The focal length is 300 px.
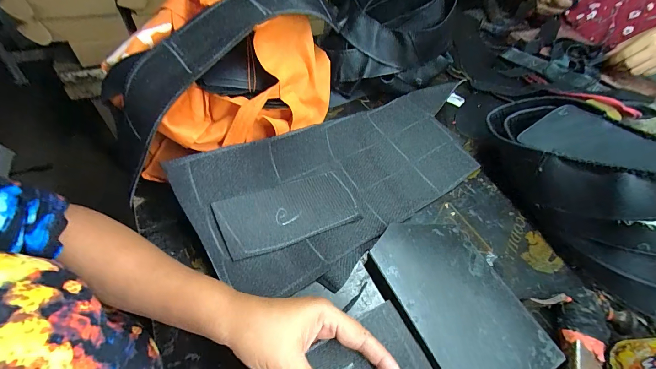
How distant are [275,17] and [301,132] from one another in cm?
14.1

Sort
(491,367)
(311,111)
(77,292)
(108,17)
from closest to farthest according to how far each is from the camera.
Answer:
1. (77,292)
2. (491,367)
3. (311,111)
4. (108,17)

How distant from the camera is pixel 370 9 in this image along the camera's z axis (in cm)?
51.0

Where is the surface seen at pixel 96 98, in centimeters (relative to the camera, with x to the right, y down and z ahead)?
(-76.6, -28.4, 98.1)

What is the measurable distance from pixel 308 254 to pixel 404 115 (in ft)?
1.00

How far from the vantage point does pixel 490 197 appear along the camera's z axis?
461 millimetres

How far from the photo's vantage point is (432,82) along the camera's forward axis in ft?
1.87

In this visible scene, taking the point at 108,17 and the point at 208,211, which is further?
the point at 108,17

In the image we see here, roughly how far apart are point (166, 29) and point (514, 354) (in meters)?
0.55

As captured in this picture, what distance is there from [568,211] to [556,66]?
371 mm

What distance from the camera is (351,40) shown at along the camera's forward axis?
1.642 feet

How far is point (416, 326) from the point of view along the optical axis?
0.33 metres

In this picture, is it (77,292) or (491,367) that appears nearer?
(77,292)

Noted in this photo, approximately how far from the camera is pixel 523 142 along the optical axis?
16.30 inches

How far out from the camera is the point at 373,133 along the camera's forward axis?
1.644 feet

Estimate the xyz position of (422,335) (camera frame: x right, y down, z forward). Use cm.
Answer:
(10.2, 16.2, 31.9)

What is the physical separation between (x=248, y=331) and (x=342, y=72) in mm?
441

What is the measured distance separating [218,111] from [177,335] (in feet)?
0.85

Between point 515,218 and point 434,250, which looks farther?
point 515,218

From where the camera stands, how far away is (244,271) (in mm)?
349

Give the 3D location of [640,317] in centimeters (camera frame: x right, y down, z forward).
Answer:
(37.9, 16.1, 35.9)

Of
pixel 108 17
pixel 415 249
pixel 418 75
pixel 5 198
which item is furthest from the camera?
pixel 108 17

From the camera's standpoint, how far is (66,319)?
190 millimetres
